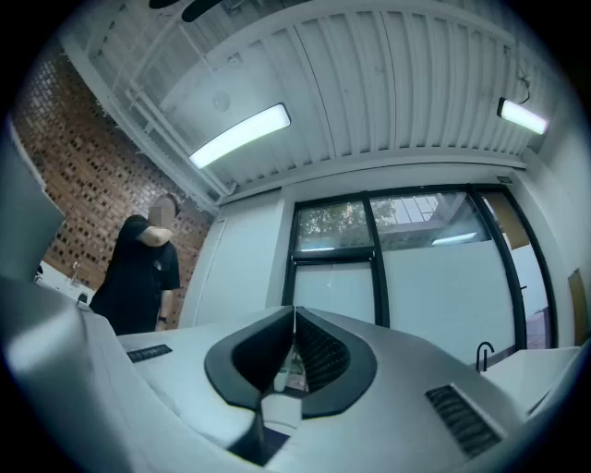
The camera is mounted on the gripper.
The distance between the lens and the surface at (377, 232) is 1.68 m.
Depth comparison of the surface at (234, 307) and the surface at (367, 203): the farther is the surface at (367, 203).
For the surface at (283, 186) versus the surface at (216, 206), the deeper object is the surface at (216, 206).
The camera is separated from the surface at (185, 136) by 1.50 m.
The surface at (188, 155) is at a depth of 1.65 m.
